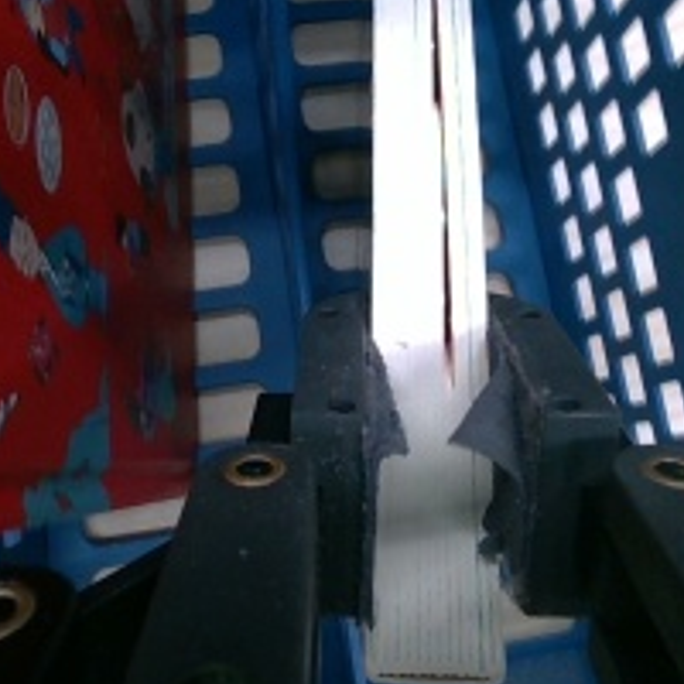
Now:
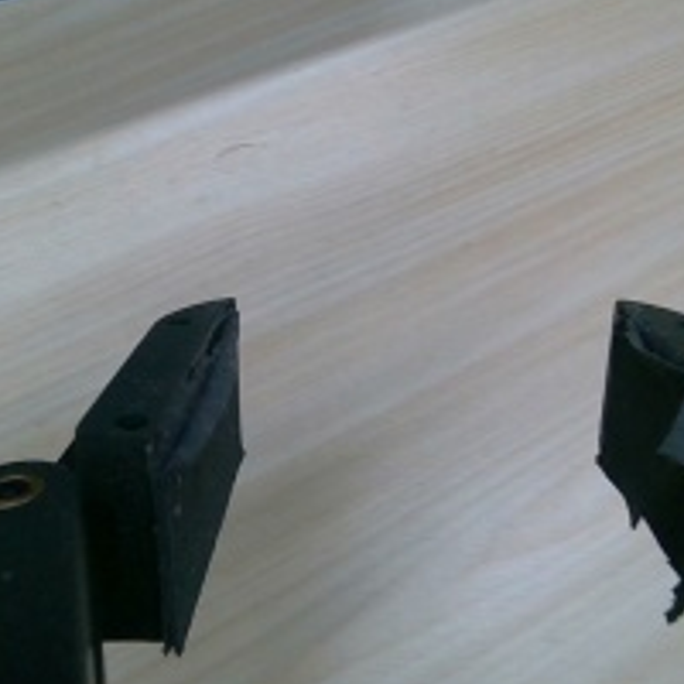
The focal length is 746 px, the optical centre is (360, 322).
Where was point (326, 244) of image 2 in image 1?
out of view
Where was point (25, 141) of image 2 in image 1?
out of view
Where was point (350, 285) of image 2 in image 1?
out of view
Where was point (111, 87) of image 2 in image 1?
out of view
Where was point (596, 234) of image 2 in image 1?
out of view
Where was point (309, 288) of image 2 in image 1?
out of view
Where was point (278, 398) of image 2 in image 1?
out of view
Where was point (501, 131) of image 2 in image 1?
out of view
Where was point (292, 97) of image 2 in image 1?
out of view
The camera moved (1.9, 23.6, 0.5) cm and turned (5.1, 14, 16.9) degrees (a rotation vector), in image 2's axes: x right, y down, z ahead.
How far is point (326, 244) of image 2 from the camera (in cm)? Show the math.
Same point in image 1: out of view, so can't triangulate
Depth ≈ 17.5 cm
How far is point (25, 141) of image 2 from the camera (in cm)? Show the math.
Same point in image 1: out of view, so can't triangulate
Depth ≈ 16.6 cm
